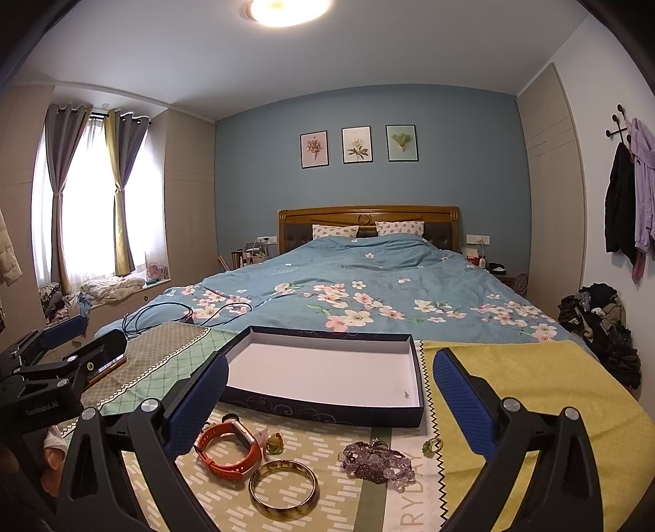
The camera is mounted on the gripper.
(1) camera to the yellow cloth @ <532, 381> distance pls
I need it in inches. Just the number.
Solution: 10
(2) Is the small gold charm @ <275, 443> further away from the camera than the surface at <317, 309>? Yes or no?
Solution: No.
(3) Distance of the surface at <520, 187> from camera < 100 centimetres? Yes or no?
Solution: No.
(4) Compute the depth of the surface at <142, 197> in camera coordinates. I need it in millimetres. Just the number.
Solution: 2101
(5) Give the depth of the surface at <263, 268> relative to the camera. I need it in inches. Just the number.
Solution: 62
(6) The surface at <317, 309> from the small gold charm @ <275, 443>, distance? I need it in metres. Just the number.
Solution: 0.54
